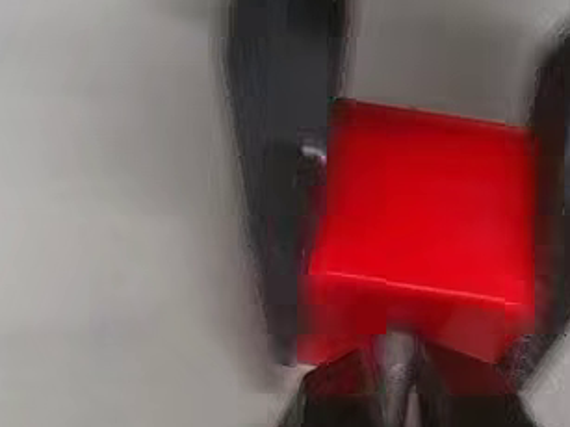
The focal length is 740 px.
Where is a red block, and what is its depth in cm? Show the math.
Pixel: (424, 234)
Endpoints: (316, 230), (533, 244)
Size in the image = sqrt((533 - 316)^2 + (244 - 230)^2) = 217 px
Actual size: about 2.7 cm
Distance = focal length * actual size / size in the image = 740 * 2.7 / 217 = 9.2 cm
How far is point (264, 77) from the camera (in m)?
0.089
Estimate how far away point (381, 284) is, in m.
0.088
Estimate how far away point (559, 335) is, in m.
0.093
